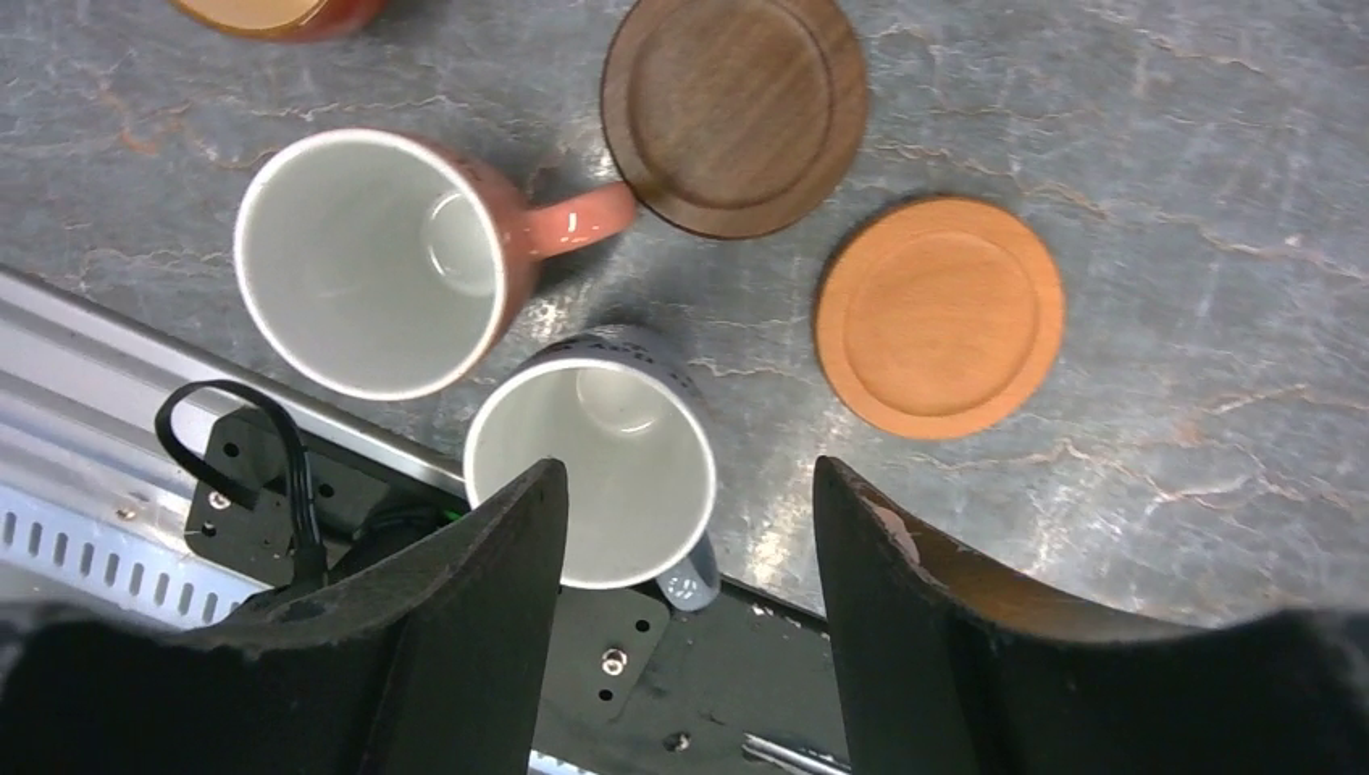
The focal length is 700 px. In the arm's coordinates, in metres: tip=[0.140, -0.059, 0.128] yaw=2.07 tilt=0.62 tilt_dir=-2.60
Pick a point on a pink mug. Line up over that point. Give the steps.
Pink mug: at (391, 241)
Where the gripper would land: (691, 421)
Gap right in the image ≈ -0.101 m
Gap up in the image ≈ 0.044 m
Image right, in the arm's axes = (cos(yaw), sin(yaw)) = (cos(2.07), sin(2.07)) = (-0.479, 0.878)
Image up, in the arm's axes = (-sin(yaw), cos(yaw)) = (-0.878, -0.479)
Move = gap right × image right + gap up × image up = -0.101 × (-0.479, 0.878) + 0.044 × (-0.878, -0.479) = (0.010, -0.110) m
New position = tip + move = (0.140, -0.059) + (0.010, -0.110) = (0.150, -0.169) m
Distance to move = √(0.010² + (-0.110)²) = 0.110 m
Lined up before moving (within 0.02 m)? 0.110 ≥ 0.02, so no
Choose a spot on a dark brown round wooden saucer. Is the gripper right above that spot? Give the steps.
Dark brown round wooden saucer: at (733, 73)
Where the gripper would land: (691, 421)
Gap right in the image ≈ 0.013 m
Gap up in the image ≈ 0.097 m
Image right, in the arm's axes = (cos(yaw), sin(yaw)) = (cos(2.07), sin(2.07)) = (-0.479, 0.878)
Image up, in the arm's axes = (-sin(yaw), cos(yaw)) = (-0.878, -0.479)
Move = gap right × image right + gap up × image up = 0.013 × (-0.479, 0.878) + 0.097 × (-0.878, -0.479) = (-0.091, -0.035) m
New position = tip + move = (0.140, -0.059) + (-0.091, -0.035) = (0.049, -0.094) m
Distance to move = √((-0.091)² + (-0.035)²) = 0.097 m
Lined up (within 0.02 m)? 0.097 ≥ 0.02, so no
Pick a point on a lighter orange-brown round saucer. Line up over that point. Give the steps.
Lighter orange-brown round saucer: at (938, 315)
Where the gripper would land: (691, 421)
Gap right in the image ≈ 0.088 m
Gap up in the image ≈ 0.016 m
Image right, in the arm's axes = (cos(yaw), sin(yaw)) = (cos(2.07), sin(2.07)) = (-0.479, 0.878)
Image up, in the arm's axes = (-sin(yaw), cos(yaw)) = (-0.878, -0.479)
Move = gap right × image right + gap up × image up = 0.088 × (-0.479, 0.878) + 0.016 × (-0.878, -0.479) = (-0.056, 0.070) m
New position = tip + move = (0.140, -0.059) + (-0.056, 0.070) = (0.084, 0.011) m
Distance to move = √((-0.056)² + 0.070²) = 0.090 m
Lined up before moving (within 0.02 m)? 0.090 ≥ 0.02, so no
